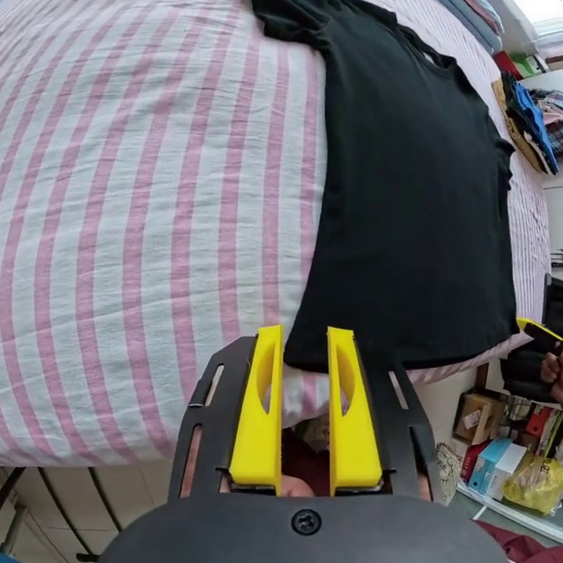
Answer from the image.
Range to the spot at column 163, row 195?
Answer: 21.4 centimeters
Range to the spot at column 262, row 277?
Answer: 23.9 centimeters
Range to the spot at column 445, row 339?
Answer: 33.6 centimeters
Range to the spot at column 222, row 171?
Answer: 23.9 centimeters
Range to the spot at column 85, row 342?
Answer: 16.8 centimeters
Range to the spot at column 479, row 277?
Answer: 39.3 centimeters
